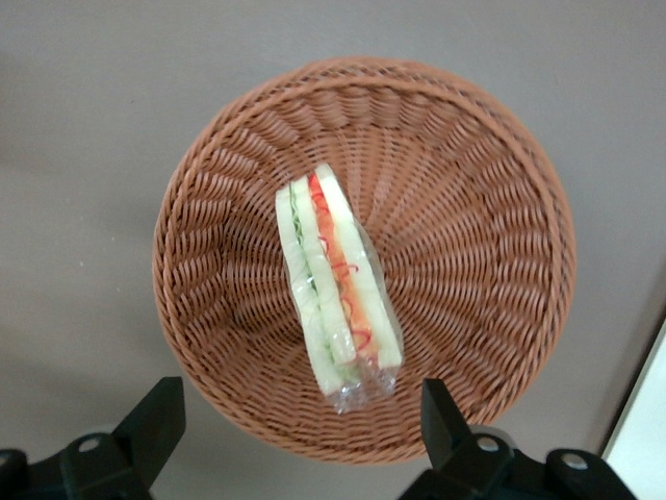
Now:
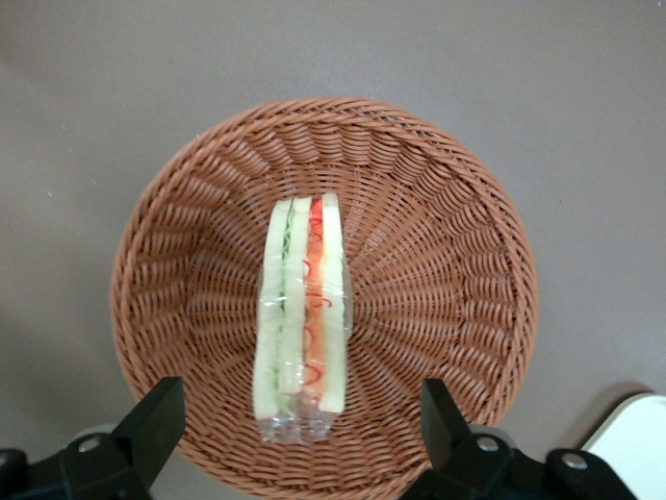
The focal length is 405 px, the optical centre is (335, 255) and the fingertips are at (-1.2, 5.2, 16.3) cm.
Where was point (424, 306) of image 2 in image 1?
[453, 237]
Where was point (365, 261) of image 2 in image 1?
[380, 217]
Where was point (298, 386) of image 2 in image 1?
[351, 353]
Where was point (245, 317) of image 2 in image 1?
[290, 309]
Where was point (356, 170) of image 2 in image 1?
[339, 133]
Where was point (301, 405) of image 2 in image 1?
[361, 370]
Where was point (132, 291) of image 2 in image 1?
[181, 321]
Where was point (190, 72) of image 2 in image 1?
[153, 104]
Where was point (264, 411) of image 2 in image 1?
[330, 387]
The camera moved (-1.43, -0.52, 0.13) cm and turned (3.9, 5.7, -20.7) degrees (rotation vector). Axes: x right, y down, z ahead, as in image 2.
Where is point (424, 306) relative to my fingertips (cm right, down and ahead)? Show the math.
Match in image 1: (453, 237)
Lens distortion: small
Corrected for the turn = (453, 237) rotated by (-3.9, -5.7, 20.7) degrees = (405, 299)
Shift in x = 405 − 424 = -19 px
Pixels from centre = 405 − 335 = 70 px
Depth = (focal length × move right − pixels from centre × move ahead) / shift = (405 × (-1.43) − 70 × 0.13) / (-19) = (-579.15 − 9.1) / (-19) = -588.25 / (-19) = 31.0 cm
Right of the camera = (x − centre x) × depth / focal length = (424 − 335) × 31.0 / 405 = 6.8 cm
Down from the camera = (y − centre y) × depth / focal length = (306 − 255) × 31.0 / 405 = 3.9 cm
From the fingertips = (right, down, depth) − fingertips = (6.8, 3.9, 31.0) − (-1.2, 5.2, 16.3) = (8.0, -1.3, 14.7) cm
Would the fingertips close on that exact spot? no
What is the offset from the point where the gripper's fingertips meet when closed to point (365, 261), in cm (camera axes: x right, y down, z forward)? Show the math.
Match in image 1: (380, 217)
Lens distortion: small
Corrected for the turn = (380, 217) rotated by (-3.9, -5.7, 20.7) degrees = (346, 255)
Shift in x = 346 − 365 = -19 px
Pixels from centre = 346 − 335 = 11 px
Depth = (focal length × move right − pixels from centre × move ahead) / shift = (405 × (-1.43) − 11 × 0.13) / (-19) = (-579.15 − 1.43) / (-19) = -580.58 / (-19) = 30.6 cm
Right of the camera = (x − centre x) × depth / focal length = (365 − 335) × 30.6 / 405 = 2.3 cm
Down from the camera = (y − centre y) × depth / focal length = (261 − 255) × 30.6 / 405 = 0.5 cm
From the fingertips = (right, down, depth) − fingertips = (2.3, 0.5, 30.6) − (-1.2, 5.2, 16.3) = (3.5, -4.7, 14.3) cm
Would the fingertips close on that exact spot? no
